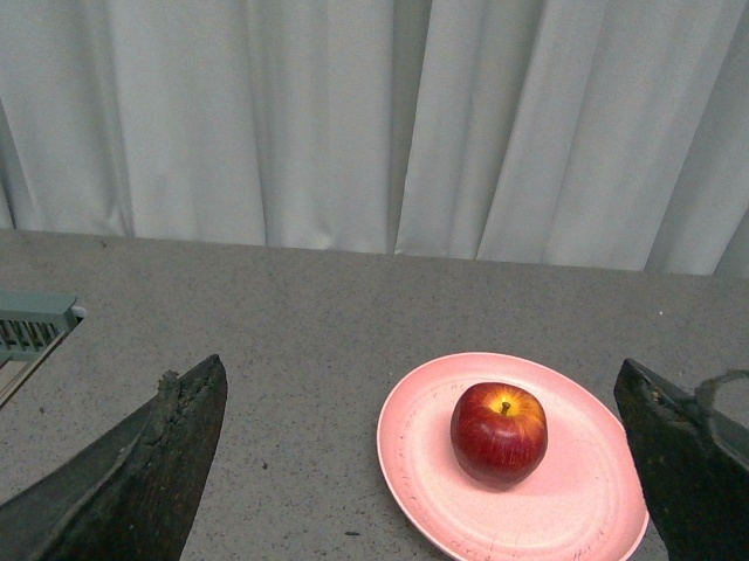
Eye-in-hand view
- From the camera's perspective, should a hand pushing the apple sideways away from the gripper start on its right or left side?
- left
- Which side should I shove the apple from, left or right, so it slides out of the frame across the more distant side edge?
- right
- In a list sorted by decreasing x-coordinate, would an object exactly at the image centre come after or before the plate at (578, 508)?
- after
